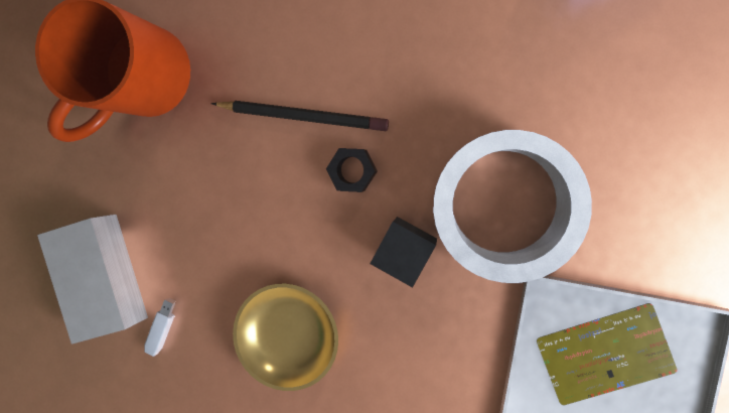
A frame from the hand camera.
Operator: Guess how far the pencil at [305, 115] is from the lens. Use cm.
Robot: About 40 cm
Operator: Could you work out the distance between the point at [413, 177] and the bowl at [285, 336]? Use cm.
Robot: About 16 cm
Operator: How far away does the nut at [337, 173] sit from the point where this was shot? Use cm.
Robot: About 39 cm
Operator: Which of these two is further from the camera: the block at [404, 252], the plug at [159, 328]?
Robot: The plug
